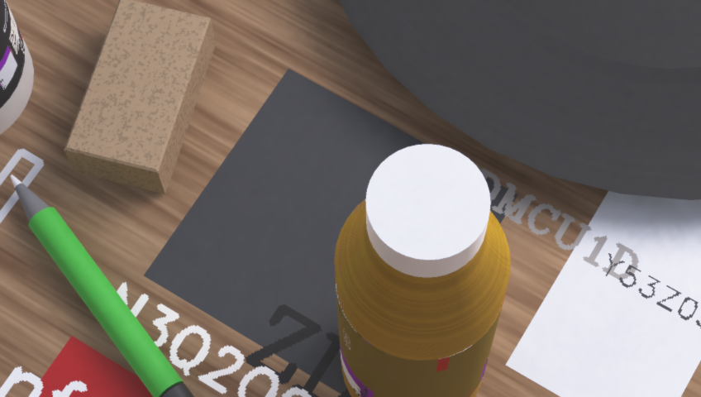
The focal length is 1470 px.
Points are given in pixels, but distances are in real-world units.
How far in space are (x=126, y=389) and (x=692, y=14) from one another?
239mm

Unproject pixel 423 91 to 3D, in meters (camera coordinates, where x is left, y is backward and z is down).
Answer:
(-0.025, -0.503, -0.037)

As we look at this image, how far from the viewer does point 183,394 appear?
0.472 metres

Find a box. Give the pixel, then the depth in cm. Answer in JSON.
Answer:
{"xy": [141, 95], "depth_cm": 50.1}

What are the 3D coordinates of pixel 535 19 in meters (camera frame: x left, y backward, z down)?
(-0.066, -0.528, -0.064)

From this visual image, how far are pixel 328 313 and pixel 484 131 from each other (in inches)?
3.17

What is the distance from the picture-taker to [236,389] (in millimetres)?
483

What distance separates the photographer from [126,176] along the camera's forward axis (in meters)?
0.502

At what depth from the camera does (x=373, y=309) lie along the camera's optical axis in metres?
0.382

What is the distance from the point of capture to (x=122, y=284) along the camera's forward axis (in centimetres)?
49.7

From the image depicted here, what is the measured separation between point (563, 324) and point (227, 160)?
0.129 metres

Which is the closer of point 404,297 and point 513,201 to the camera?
point 404,297

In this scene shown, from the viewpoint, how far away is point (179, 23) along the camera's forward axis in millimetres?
511

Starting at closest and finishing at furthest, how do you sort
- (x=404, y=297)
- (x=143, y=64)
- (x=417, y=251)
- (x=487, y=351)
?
(x=417, y=251) → (x=404, y=297) → (x=487, y=351) → (x=143, y=64)

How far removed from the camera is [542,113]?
19.85 inches

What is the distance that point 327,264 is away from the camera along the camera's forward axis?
1.637 ft

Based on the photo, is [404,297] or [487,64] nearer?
[404,297]

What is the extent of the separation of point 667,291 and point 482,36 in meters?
0.110
